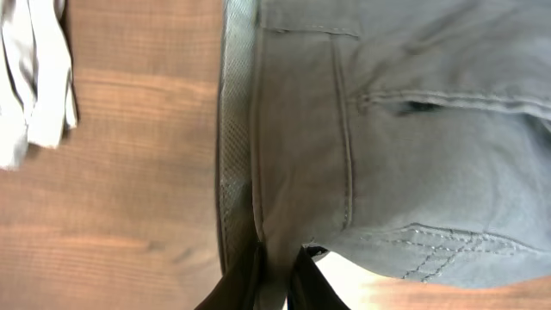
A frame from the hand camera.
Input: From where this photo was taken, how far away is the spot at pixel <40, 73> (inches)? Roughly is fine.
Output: 9 in
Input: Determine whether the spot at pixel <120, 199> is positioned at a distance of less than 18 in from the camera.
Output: yes
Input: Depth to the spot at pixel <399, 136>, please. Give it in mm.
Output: 214 mm
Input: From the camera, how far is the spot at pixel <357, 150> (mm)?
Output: 215 mm
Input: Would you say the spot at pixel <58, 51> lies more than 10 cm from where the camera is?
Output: yes
